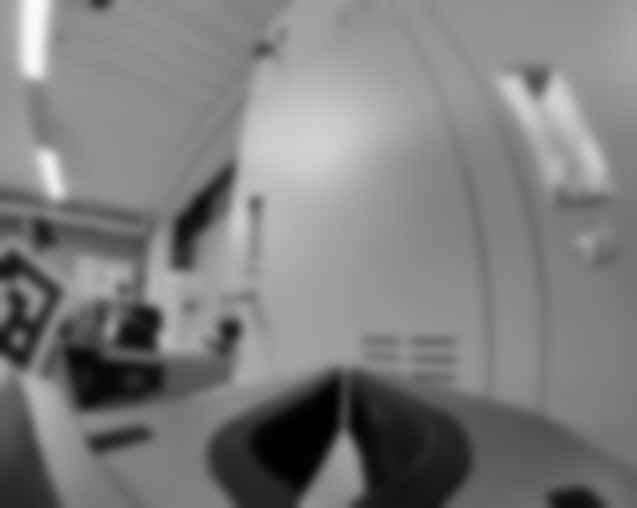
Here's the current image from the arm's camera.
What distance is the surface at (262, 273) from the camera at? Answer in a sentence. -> Relative to the camera, the surface at (262, 273) sits at a depth of 232 mm.
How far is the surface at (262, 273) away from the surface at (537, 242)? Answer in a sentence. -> A straight line from the surface at (262, 273) to the surface at (537, 242) would be 236 mm long.
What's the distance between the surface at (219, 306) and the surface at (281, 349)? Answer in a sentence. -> The vector from the surface at (219, 306) to the surface at (281, 349) has a length of 2062 mm.
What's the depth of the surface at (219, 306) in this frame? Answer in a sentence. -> The depth at the surface at (219, 306) is 1987 mm.
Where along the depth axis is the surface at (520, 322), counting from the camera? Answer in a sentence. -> Seen from the camera, the surface at (520, 322) lies at a depth of 81 mm.
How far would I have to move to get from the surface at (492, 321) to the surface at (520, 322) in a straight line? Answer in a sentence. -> A straight line from the surface at (492, 321) to the surface at (520, 322) would be 16 mm long.
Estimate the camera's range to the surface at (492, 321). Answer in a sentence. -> The depth of the surface at (492, 321) is 92 mm.
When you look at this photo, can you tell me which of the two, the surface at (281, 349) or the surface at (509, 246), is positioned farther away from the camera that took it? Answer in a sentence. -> In this photo, of the surface at (281, 349) and the surface at (509, 246), the more distant one is the surface at (281, 349).
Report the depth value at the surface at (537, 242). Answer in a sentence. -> Seen from the camera, the surface at (537, 242) lies at a depth of 80 mm.
